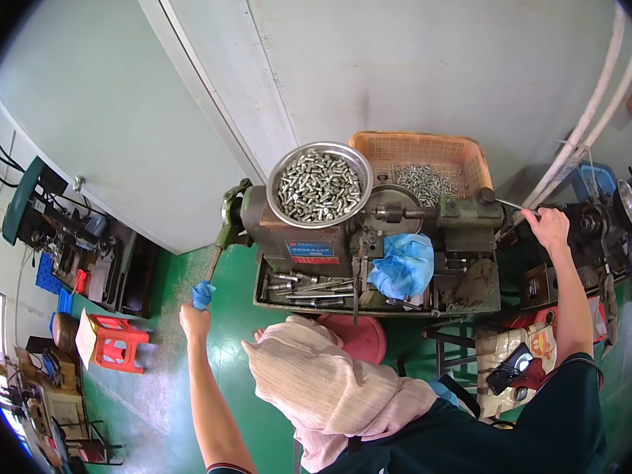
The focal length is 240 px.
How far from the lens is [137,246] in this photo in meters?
1.571

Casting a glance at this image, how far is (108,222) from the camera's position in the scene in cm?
168.9

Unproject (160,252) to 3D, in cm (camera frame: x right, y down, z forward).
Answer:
(-127.1, 12.9, 167.2)

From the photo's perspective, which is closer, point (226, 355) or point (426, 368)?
point (426, 368)

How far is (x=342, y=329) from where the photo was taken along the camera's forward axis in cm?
91.4

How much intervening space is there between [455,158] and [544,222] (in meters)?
0.424

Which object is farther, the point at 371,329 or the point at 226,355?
the point at 226,355

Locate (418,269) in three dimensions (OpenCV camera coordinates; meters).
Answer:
(0.182, 0.059, 0.403)

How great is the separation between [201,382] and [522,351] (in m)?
0.801

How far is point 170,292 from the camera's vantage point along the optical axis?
5.266 feet

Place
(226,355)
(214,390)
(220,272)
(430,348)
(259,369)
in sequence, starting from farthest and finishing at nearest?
(220,272) → (226,355) → (430,348) → (259,369) → (214,390)

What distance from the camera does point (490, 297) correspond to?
1.693ft

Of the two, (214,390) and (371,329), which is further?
(371,329)

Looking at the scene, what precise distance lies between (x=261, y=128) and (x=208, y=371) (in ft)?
2.587

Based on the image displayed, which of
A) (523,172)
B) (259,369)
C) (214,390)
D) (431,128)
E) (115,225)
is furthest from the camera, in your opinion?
(115,225)

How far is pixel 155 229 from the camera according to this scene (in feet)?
4.127

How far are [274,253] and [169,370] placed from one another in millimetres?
1530

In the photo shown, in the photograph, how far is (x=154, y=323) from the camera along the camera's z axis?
149.4 cm

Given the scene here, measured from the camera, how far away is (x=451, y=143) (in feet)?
2.046

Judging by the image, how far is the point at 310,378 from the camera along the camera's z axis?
1.206 feet

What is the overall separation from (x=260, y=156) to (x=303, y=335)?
2.511 ft

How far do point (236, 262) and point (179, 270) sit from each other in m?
0.535

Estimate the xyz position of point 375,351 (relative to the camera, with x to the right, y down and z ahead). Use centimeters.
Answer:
(22.1, 43.9, 83.1)
